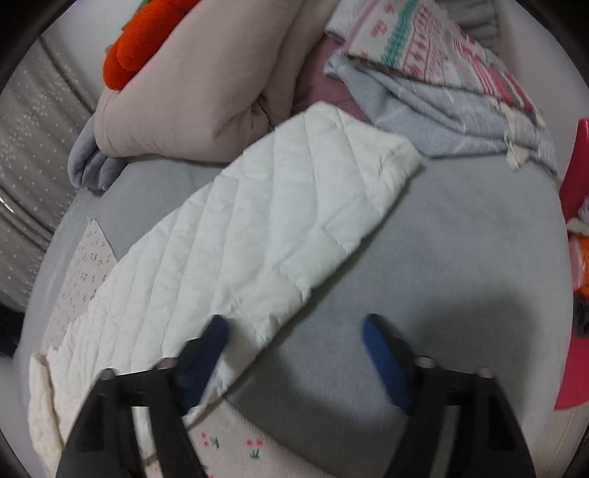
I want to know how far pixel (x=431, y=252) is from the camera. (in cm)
Pixel (x=431, y=252) sits 11.8 centimetres from the camera.

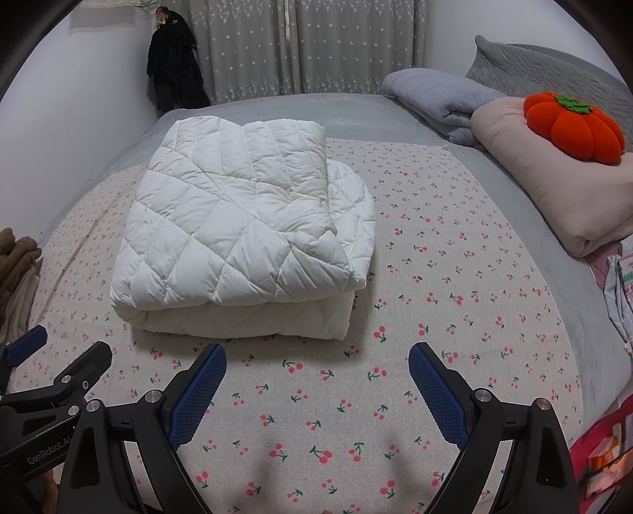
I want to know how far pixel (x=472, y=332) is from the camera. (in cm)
Pixel (x=472, y=332) sits 20.4 centimetres from the camera.

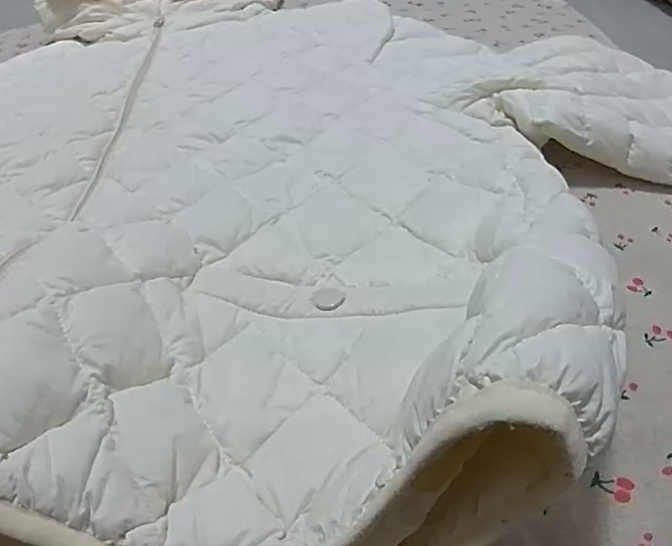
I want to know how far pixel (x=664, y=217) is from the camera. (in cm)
Pixel (x=664, y=217) sits 30.3 centimetres from the camera.

